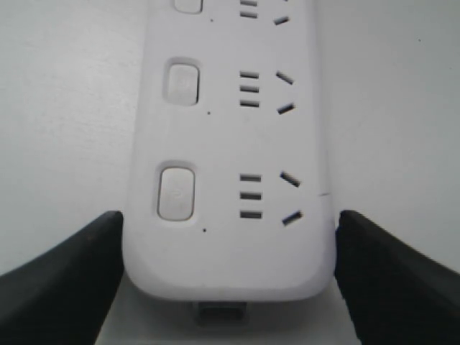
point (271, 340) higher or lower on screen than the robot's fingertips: lower
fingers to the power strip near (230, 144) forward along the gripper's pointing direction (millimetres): 17
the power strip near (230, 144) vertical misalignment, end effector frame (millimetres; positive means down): -32
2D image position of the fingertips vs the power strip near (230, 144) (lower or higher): lower
